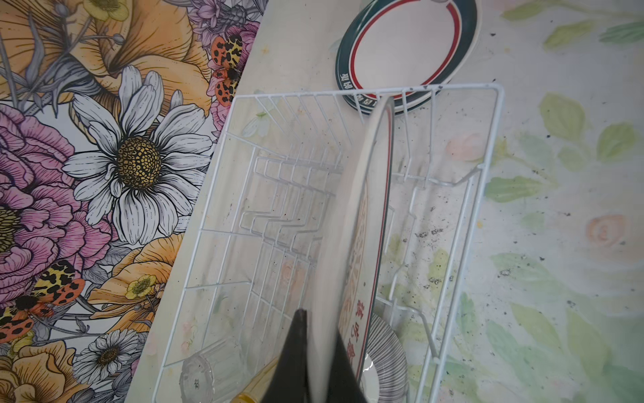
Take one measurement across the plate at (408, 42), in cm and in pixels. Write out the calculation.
True size: about 18.2 cm
Edges: (340, 44), (474, 44)
Size in the image = 474 - 340 = 134 px
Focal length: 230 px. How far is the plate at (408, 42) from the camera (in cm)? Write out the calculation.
Depth = focal length * true size / size in the image = 230 * 18.2 / 134 = 31.2 cm
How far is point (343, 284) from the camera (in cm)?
7.8
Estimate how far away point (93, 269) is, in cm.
46.2
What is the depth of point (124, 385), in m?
0.602
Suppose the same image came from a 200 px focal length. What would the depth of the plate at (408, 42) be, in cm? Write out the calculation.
Depth = focal length * true size / size in the image = 200 * 18.2 / 134 = 27.2 cm
